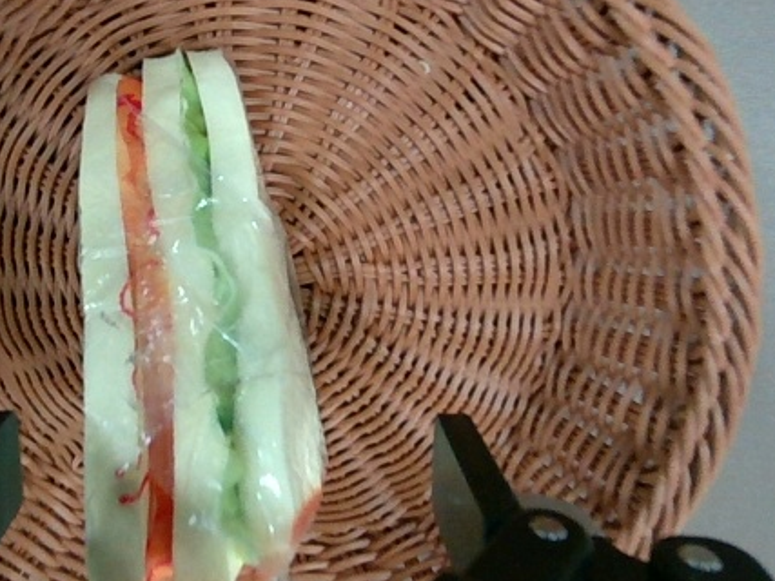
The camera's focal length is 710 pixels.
Taking the basket at [516, 117] as the fixed target, in which direction, right or left, must the sandwich travel within the frame?
right
Determine whether the sandwich is down or up from the basket at [516, 117] in the image.
down
